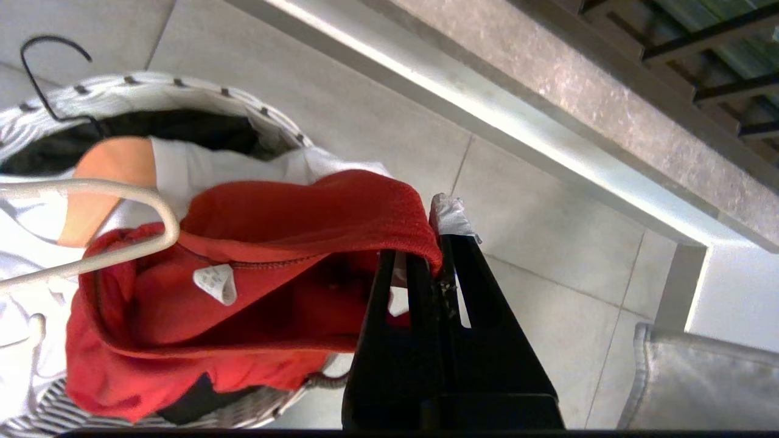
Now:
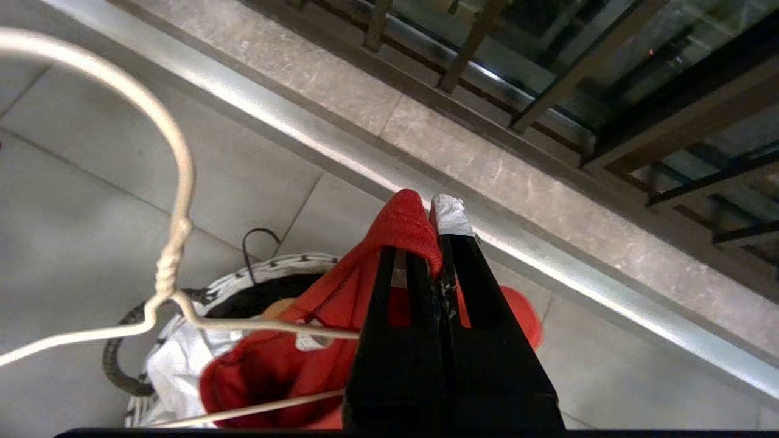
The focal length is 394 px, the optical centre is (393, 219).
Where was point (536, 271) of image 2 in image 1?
[455, 108]
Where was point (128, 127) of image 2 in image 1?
out of view
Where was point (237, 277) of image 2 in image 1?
[25, 110]
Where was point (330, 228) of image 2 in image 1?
[204, 62]
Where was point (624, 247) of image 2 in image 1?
[550, 69]
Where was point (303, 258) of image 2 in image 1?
[128, 80]
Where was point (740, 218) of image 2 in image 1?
[673, 31]
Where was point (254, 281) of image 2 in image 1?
[57, 116]
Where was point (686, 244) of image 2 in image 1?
[615, 64]
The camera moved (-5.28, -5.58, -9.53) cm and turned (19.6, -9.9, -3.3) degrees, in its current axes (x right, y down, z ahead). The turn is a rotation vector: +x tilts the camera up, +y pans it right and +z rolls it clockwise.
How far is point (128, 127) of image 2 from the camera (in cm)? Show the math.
Match in image 1: out of view, so can't triangulate
Depth ≈ 82.8 cm
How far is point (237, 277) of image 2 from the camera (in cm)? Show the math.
Match in image 1: (25, 110)
Lens distortion: too large to triangulate
Depth ≈ 48.7 cm
